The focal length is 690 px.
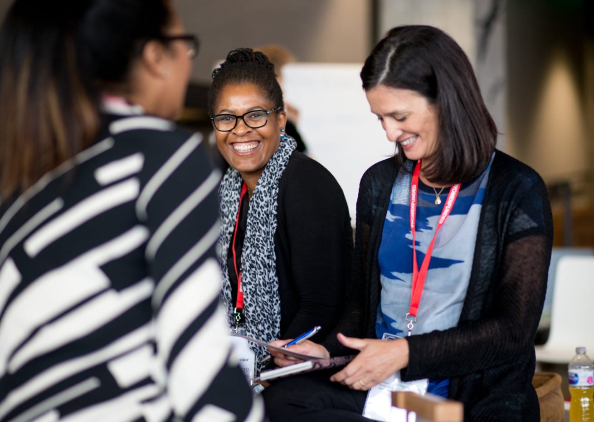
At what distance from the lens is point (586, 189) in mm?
13312

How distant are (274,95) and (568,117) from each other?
1096cm

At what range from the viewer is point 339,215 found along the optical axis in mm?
2322

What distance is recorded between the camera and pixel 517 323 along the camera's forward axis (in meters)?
1.69

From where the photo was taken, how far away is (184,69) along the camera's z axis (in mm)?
1203

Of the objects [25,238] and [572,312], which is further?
[572,312]

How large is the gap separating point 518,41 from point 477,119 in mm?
9163

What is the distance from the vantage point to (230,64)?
2516 millimetres

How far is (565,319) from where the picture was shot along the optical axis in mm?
3816

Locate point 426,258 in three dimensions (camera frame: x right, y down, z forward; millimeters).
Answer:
(340, 124, 1808)

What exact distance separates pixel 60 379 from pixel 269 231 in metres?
1.32

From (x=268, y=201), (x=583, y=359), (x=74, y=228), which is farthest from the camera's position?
(x=583, y=359)

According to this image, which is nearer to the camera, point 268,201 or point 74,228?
point 74,228

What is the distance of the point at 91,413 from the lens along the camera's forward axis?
1051 millimetres

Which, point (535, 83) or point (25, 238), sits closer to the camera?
point (25, 238)

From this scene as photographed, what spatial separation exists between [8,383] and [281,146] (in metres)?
1.55

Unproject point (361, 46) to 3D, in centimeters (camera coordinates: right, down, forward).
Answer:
(65, -168, 701)

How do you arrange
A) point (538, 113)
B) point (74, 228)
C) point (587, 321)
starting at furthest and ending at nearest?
1. point (538, 113)
2. point (587, 321)
3. point (74, 228)

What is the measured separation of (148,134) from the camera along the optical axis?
108 cm

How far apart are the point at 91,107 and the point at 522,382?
1290mm

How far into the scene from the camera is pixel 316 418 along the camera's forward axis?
1.73 m

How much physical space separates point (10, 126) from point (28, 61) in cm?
10

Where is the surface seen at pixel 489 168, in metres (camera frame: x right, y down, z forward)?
(0.52, -0.11, 1.84)
